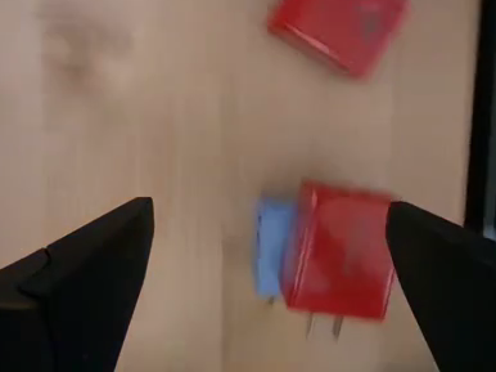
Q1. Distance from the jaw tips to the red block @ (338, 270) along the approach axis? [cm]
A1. Estimated 5.7 centimetres.

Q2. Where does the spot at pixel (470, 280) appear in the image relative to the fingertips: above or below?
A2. In the image, the spot at pixel (470, 280) is below the fingertips.

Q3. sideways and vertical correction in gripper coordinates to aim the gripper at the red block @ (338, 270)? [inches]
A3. The gripper should go 1.5 inches to the right and 2.4 inches down.

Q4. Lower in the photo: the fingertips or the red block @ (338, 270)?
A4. In the photo, the red block @ (338, 270) appears lower than the fingertips.

